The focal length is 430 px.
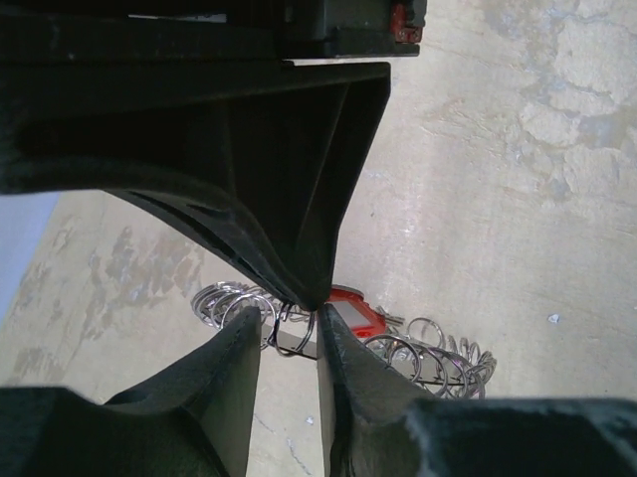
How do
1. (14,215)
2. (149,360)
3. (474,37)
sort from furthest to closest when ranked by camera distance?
(14,215) > (149,360) > (474,37)

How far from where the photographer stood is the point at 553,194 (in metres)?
0.27

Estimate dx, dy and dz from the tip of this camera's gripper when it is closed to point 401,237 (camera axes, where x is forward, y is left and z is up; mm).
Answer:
(157, -69, 27)

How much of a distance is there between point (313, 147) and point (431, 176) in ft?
0.72

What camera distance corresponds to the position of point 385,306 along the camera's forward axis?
291mm

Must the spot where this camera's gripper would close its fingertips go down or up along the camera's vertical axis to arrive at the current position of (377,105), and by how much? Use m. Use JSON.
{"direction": "up", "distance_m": 0.063}

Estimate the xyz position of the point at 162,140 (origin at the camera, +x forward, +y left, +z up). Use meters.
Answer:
(0.067, 0.024, 0.015)

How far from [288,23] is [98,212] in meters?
0.51

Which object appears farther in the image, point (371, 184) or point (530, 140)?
point (371, 184)

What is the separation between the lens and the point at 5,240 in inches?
22.28

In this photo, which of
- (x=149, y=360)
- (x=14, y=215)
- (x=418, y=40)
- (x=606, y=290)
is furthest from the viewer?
(x=14, y=215)

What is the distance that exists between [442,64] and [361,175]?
111 mm

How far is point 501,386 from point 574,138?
0.530ft

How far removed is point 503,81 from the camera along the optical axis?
31.2 cm

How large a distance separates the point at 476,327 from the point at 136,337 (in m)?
0.30

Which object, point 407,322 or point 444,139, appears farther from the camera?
point 444,139

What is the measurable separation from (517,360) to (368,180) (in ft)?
0.55

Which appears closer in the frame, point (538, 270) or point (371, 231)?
point (538, 270)

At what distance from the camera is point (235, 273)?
367 mm

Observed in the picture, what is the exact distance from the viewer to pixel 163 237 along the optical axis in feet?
1.43

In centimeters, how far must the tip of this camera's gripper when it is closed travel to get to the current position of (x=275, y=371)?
18.1

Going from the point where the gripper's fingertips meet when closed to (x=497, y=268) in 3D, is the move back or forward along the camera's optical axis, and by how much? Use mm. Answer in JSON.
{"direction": "forward", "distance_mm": 117}

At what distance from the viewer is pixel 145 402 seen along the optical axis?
0.214ft

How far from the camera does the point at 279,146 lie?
105mm

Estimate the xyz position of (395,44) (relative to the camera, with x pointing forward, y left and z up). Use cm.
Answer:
(9.5, -1.7, 4.3)

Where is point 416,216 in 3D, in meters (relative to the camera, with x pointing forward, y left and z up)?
(0.306, -0.070, 0.016)

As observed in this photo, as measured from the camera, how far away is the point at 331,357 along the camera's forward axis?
0.311ft
